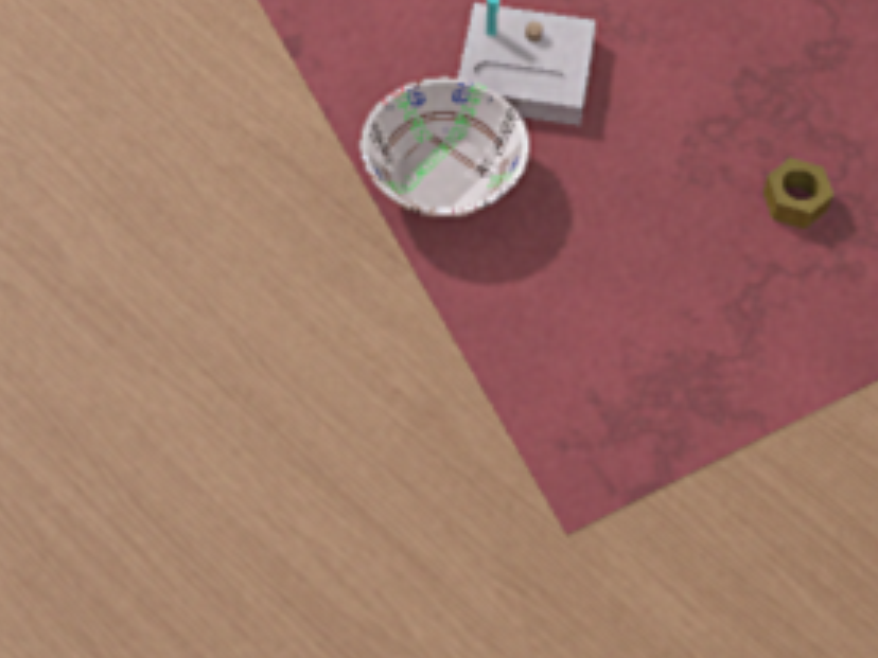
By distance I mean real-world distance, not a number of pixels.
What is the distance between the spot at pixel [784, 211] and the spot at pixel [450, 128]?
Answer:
about 18.9 centimetres
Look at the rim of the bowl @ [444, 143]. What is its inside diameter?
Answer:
about 8.3 centimetres
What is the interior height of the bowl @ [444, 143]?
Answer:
about 2.8 centimetres
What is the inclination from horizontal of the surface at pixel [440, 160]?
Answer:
about 0 degrees
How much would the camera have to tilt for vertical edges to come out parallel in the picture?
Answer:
about 61 degrees
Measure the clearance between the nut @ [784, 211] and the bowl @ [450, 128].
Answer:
about 13.3 centimetres
